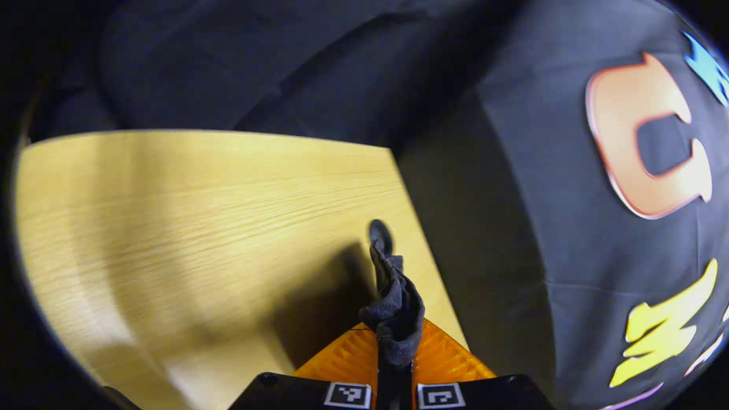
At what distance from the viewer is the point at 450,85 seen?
36.0 cm

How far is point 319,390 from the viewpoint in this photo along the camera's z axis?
5.8cm

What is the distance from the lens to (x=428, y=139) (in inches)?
16.15

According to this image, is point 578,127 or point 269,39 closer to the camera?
point 578,127

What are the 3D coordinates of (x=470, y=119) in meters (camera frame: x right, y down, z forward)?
(0.159, -0.152, 0.347)

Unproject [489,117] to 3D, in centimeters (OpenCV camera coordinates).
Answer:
(18.2, -15.3, 32.7)

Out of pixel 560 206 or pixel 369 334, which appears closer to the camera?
pixel 369 334

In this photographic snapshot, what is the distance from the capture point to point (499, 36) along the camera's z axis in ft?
0.94

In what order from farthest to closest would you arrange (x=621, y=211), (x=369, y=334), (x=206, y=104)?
(x=206, y=104)
(x=621, y=211)
(x=369, y=334)

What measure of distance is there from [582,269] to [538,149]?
231 millimetres

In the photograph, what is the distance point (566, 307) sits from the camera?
29.2 cm

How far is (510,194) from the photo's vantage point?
1.080ft

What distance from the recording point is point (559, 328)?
296mm

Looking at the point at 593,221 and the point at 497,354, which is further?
the point at 497,354

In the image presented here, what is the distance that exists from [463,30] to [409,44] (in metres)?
0.10

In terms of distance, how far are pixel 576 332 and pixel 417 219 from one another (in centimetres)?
39.8

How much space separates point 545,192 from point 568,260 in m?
0.13

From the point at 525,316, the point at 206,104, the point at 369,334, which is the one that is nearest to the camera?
the point at 369,334

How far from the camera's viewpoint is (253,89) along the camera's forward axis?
17.21 inches

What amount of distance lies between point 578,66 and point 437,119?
281 mm

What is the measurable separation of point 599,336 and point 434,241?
402 mm

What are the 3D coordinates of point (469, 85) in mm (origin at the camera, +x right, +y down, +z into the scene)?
(158, -218, 336)

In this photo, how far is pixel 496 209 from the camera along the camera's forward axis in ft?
1.14
